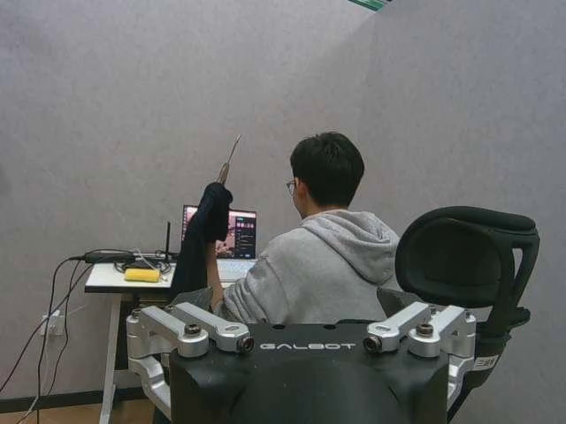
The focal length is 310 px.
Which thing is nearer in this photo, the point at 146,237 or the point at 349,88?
the point at 146,237

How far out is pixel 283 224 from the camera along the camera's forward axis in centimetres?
168.9

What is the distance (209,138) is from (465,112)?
3.614 feet

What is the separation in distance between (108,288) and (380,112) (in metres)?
1.493

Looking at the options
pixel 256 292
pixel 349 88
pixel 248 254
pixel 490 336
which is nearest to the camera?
pixel 490 336

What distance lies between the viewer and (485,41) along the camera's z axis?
1127mm

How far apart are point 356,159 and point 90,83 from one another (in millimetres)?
1154

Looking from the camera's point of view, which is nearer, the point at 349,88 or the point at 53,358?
the point at 53,358

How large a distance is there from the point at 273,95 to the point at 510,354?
1431mm

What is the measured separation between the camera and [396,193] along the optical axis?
4.890 ft

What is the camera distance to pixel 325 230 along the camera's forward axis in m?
0.683

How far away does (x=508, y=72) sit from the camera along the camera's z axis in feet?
3.423

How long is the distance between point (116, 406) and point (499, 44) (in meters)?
2.125

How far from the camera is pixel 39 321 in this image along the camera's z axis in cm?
126.1

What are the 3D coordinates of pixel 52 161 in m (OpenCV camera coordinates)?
(-0.928, -0.157, 1.225)

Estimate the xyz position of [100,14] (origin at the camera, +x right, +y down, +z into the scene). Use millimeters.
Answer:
(-744, -759, 1242)

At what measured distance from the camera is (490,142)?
107.8cm

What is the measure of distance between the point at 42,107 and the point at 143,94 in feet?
1.247

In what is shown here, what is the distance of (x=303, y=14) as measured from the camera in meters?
1.613

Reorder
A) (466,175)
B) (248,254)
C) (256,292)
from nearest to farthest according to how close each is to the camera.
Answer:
(256,292), (466,175), (248,254)

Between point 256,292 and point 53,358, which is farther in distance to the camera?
point 53,358

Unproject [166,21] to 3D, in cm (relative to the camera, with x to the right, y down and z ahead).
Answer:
(-51.2, -79.1, 134.5)

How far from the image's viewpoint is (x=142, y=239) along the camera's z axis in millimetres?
1390
